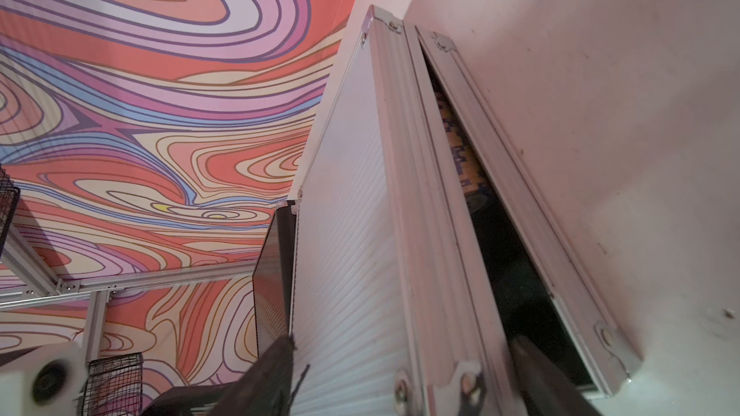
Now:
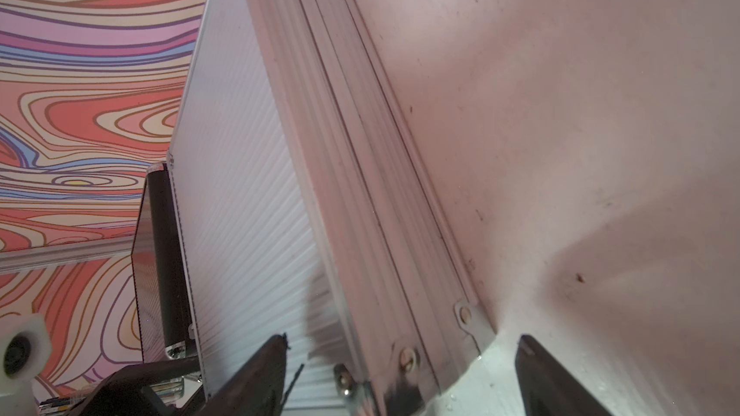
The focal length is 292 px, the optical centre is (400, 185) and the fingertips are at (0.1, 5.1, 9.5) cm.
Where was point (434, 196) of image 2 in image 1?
[558, 227]
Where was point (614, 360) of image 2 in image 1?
out of view
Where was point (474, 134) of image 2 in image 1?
[592, 172]
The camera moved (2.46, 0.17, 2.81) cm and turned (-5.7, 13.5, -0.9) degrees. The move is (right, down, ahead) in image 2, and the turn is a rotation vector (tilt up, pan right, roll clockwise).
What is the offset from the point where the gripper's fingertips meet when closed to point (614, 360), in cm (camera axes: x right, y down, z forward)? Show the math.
Same point in image 1: out of view, so can't triangulate
Depth ~ 9.6 cm
Right of the camera ~ 7.1 cm
Down from the camera ~ 5.4 cm
From the fingertips = (right, down, depth) - fingertips = (7.1, 5.4, 9.6) - (0.1, 5.1, 9.5) = (7.0, 0.3, 0.1) cm
Between the fingers? no
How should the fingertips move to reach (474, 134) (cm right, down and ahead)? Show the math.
Same point in image 1: (592, 172)
Lens distortion: small
Without the rotation = (592, 172) rotated by (5.7, -13.5, 0.9) degrees = (507, 148)
Disparity in x = 507 - 474 = 33 px
Pixels from centre = 507 - 400 = 107 px
Depth = (focal length * move right - pixels from centre * move ahead) / disparity = (292 * 2.46 - 107 * 2.81) / 33 = (718.32 - 300.67) / 33 = 417.65 / 33 = 12.7 cm
Right of the camera = (x - centre x) * depth / focal length = (474 - 400) * 12.7 / 292 = 3.2 cm
Down from the camera = (y - centre y) * depth / focal length = (134 - 185) * 12.7 / 292 = -2.2 cm
From the fingertips = (right, down, depth) - fingertips = (3.2, -2.2, 12.7) - (0.1, 5.1, 9.5) = (3.1, -7.3, 3.2) cm
Between the fingers? no
